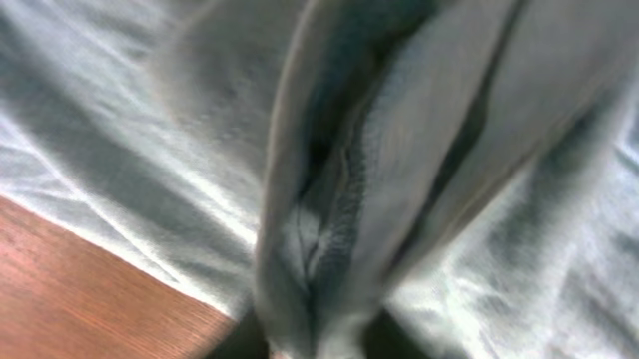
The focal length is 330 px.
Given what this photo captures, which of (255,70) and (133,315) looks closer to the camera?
(255,70)

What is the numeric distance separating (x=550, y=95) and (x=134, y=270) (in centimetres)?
16.0

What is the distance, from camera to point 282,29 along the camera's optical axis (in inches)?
3.32

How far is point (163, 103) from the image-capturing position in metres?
0.098

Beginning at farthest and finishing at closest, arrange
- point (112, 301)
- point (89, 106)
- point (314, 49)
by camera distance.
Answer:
point (112, 301), point (89, 106), point (314, 49)

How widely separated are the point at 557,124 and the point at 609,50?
1.9 centimetres

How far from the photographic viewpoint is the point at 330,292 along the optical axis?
0.089 m

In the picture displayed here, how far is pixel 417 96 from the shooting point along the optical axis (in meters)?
0.082

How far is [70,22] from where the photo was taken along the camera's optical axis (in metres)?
0.093

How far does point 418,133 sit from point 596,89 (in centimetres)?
4.4

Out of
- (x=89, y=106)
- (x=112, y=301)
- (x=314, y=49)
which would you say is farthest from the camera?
(x=112, y=301)

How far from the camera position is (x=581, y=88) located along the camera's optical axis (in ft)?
0.262

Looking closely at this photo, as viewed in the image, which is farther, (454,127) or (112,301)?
(112,301)

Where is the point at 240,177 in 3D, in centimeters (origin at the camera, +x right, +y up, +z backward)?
(-2.4, 0.0, -10.4)

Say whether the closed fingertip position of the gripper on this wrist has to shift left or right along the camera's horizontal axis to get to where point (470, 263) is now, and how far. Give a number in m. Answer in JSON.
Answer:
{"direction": "right", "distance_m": 0.050}

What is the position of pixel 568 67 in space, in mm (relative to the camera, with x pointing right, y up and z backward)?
(61, 27, -78)

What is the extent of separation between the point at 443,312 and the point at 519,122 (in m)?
0.069

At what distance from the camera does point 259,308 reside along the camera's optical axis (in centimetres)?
7.4

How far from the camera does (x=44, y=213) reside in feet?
0.403

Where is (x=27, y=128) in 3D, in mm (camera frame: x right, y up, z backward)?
(-96, 17, -106)

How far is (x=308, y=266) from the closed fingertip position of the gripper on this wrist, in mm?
9

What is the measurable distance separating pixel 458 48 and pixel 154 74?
0.274ft

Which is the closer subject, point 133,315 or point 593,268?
point 593,268

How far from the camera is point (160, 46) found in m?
0.090

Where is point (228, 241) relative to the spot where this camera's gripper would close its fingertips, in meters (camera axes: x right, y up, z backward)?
(-0.032, 0.012, -0.022)

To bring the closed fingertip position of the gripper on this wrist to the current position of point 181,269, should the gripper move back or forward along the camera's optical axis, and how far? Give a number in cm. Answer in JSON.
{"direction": "forward", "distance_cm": 2.4}

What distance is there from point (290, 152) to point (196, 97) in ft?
0.106
